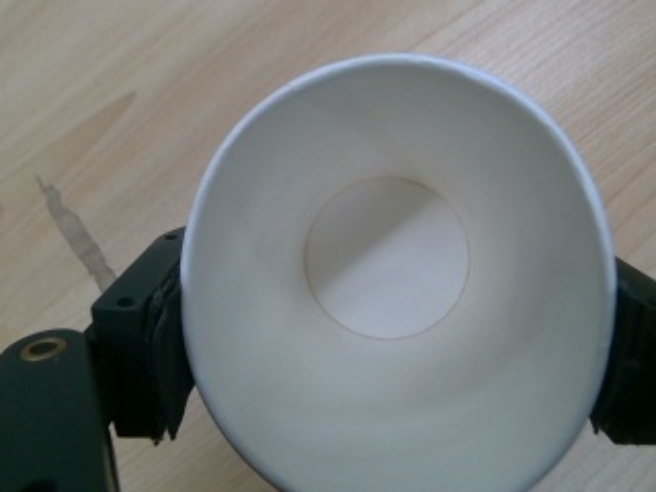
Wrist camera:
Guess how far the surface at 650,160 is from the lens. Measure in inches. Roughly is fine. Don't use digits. six inches
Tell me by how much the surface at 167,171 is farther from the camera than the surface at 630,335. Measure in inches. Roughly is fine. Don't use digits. four inches
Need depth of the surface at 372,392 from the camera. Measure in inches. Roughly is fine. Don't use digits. four inches
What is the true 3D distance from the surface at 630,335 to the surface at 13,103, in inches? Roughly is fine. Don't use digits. nine inches
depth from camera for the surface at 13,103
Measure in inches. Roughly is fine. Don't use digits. seven inches
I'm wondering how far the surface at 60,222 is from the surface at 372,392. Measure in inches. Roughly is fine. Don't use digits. six inches
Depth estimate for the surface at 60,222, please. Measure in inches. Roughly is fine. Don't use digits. seven inches
